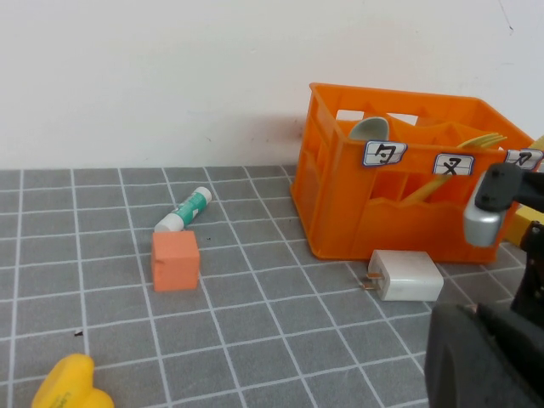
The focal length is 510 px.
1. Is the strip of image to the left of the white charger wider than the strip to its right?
yes
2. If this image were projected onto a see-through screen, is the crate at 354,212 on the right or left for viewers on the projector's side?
right
